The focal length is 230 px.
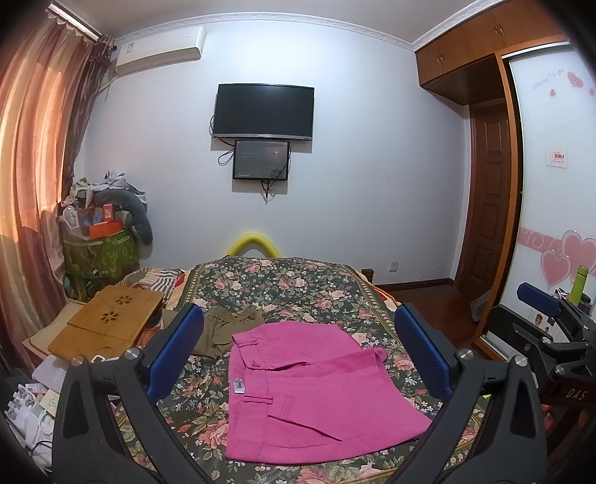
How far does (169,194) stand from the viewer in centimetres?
156.6

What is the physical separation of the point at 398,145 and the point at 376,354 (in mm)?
1838

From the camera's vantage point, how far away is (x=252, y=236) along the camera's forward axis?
1.727 meters

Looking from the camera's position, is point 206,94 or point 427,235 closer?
point 206,94

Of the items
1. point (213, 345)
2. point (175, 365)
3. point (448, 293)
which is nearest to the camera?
point (175, 365)

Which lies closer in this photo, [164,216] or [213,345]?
[213,345]

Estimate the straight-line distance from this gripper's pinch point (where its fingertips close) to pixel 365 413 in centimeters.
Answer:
29.9

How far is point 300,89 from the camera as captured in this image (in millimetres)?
1457

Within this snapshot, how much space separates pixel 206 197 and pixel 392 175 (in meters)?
1.546

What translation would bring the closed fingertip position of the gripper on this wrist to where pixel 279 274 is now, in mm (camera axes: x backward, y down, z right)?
(-845, 116, -85)

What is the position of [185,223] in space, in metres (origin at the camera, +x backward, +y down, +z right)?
(-1.642, -0.132, -0.895)

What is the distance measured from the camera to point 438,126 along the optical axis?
1.765 m

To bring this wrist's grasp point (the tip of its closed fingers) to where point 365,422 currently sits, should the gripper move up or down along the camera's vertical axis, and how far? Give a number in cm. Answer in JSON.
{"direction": "down", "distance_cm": 23.7}

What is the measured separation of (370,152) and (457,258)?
1562 millimetres

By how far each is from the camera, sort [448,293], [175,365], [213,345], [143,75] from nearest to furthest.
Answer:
[175,365] → [213,345] → [143,75] → [448,293]

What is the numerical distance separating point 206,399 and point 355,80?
2.149 m

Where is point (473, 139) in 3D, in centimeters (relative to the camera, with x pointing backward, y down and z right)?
(-171.7, -106.2, 183.8)

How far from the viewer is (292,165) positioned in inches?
65.73

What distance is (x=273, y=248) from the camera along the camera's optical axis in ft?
5.882

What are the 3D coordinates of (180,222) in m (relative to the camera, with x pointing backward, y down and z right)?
(-1.632, -0.141, -0.939)

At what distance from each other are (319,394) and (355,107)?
6.302ft

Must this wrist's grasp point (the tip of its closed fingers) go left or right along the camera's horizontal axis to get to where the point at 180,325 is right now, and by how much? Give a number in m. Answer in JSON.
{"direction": "left", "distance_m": 0.055}

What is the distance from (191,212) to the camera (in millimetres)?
1632

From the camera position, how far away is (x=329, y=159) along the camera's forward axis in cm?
169.8

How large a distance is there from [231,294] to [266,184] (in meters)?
1.039

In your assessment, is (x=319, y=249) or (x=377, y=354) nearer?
(x=377, y=354)

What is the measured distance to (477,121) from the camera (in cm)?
160.9
